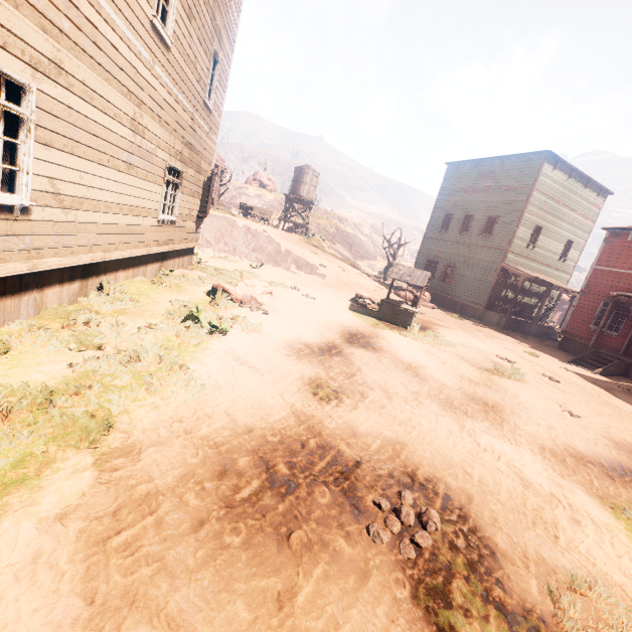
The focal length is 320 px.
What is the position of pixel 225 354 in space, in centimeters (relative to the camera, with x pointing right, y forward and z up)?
(-168, 597, -72)

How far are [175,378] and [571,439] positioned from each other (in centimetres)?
735

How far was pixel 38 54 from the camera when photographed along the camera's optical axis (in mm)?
4131

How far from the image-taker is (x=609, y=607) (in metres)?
2.90

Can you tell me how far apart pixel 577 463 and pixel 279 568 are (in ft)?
17.9

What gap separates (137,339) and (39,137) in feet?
10.4

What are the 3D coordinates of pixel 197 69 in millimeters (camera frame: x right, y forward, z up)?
(-3373, 9151, 7001)

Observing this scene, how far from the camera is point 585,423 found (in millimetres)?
7451

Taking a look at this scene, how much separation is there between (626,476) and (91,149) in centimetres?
1063

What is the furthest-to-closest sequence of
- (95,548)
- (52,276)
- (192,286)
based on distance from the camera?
(192,286)
(52,276)
(95,548)

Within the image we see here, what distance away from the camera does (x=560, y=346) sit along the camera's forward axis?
1904 centimetres

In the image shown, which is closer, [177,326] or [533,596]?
[533,596]

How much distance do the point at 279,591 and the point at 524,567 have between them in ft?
8.08

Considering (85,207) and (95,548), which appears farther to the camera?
(85,207)

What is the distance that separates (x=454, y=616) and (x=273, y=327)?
6554mm

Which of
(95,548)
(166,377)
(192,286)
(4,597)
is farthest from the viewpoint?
(192,286)

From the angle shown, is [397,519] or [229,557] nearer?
[229,557]

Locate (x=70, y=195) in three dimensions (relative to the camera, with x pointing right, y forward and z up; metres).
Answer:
(-4.06, 5.31, 1.99)

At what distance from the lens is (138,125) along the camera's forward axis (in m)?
6.83

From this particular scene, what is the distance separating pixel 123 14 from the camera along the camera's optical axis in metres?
5.52

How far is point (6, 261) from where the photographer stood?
4385 millimetres

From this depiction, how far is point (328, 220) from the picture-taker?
49.4 metres

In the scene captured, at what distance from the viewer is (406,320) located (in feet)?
42.4
